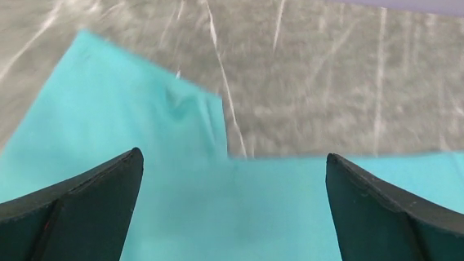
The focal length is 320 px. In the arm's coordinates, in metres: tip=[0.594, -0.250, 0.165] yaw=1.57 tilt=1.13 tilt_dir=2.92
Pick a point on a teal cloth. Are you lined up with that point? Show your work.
Teal cloth: pixel (231, 235)
Spot straight below the gripper: (170, 170)
Offset right in the picture: about 0.059 m
Offset up in the picture: about -0.057 m
Picture right, in the arm's axes = (cos(yaw), sin(yaw)) = (cos(1.57), sin(1.57)) = (0.001, 1.000)
Picture up, in the arm's axes = (-sin(yaw), cos(yaw)) = (-1.000, 0.001)
Move = offset right * picture right + offset up * picture up = 0.059 * (0.001, 1.000) + (-0.057) * (-1.000, 0.001) = (0.057, 0.059) m
Goal = tip + move = (0.594, -0.250) + (0.057, 0.059) = (0.651, -0.191) m
Distance to move = sqrt(0.057^2 + 0.059^2) = 0.082 m
Lined up (within 0.02 m)? 0.082 >= 0.02, so no
